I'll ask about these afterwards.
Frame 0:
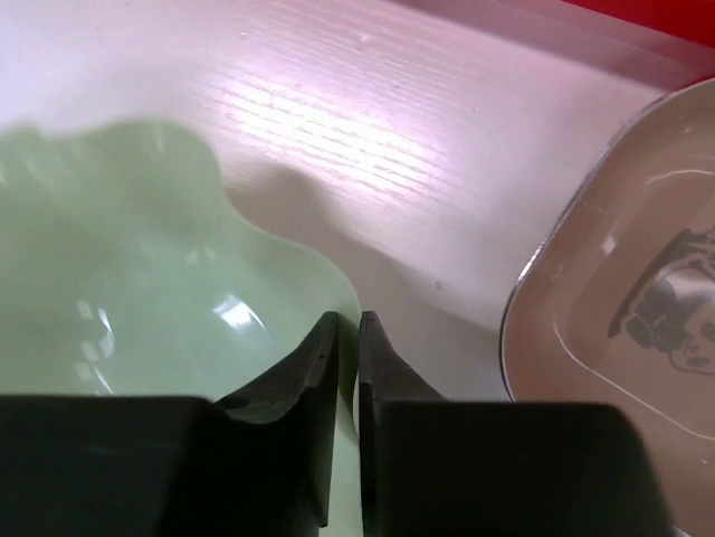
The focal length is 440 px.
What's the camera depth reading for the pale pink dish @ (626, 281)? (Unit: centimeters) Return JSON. {"answer_cm": 17.3}
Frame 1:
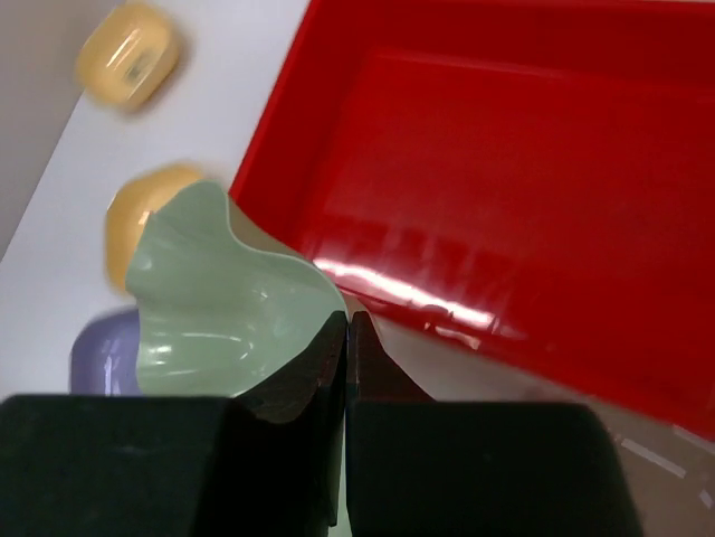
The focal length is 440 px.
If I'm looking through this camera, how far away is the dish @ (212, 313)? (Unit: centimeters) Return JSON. {"answer_cm": 20.3}
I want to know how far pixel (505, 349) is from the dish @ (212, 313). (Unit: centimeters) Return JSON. {"answer_cm": 25.0}
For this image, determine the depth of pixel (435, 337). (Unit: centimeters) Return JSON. {"answer_cm": 38.5}
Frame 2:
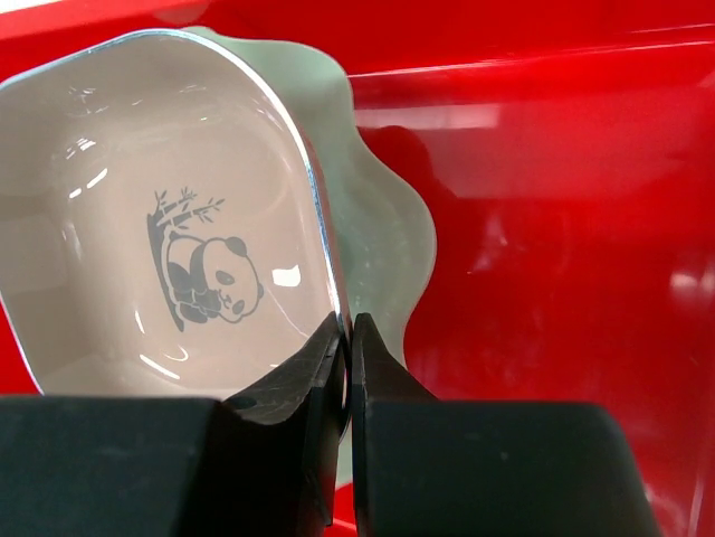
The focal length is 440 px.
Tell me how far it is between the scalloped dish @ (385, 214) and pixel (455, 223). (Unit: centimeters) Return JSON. {"answer_cm": 6.4}
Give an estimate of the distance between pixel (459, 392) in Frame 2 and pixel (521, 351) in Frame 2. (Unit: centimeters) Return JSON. {"answer_cm": 3.7}
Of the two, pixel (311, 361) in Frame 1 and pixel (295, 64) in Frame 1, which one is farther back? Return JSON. {"answer": "pixel (295, 64) in Frame 1"}
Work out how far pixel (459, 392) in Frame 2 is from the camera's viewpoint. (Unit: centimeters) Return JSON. {"answer_cm": 22.0}
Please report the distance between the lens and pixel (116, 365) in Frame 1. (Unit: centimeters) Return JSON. {"answer_cm": 49.4}
